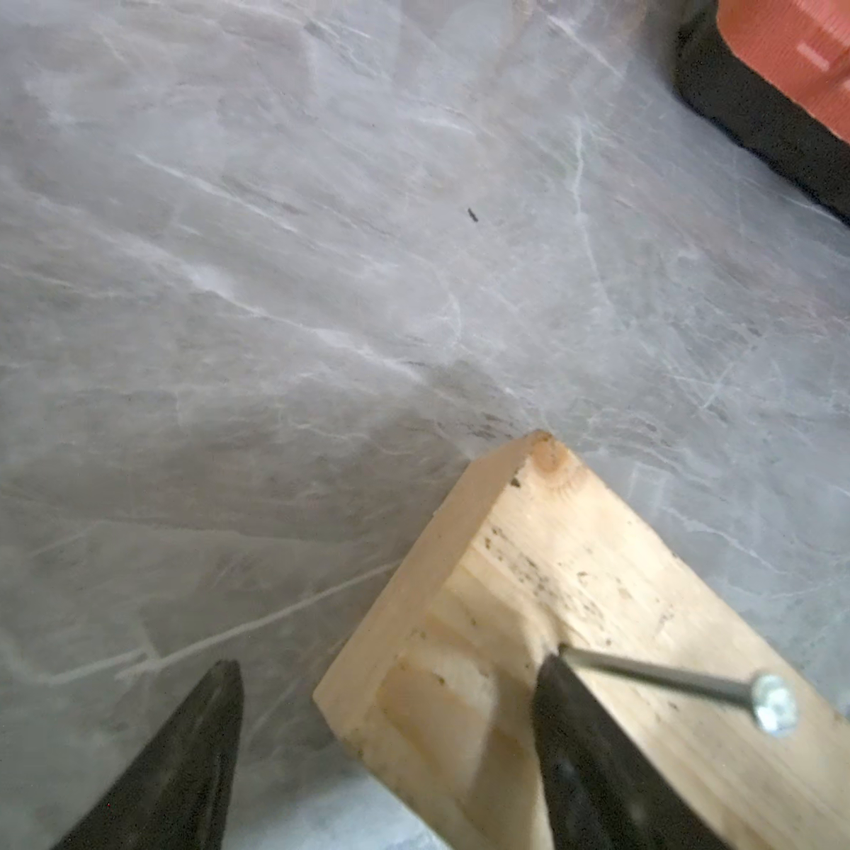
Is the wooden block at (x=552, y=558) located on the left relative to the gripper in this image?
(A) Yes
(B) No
B
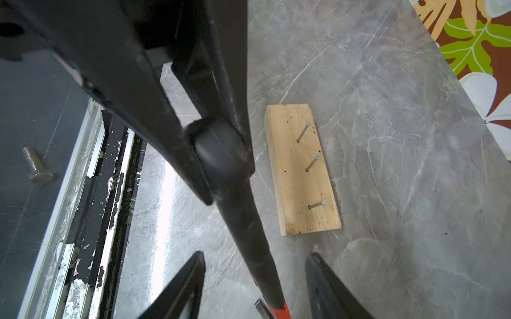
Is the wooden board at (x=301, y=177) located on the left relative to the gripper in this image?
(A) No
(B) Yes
A
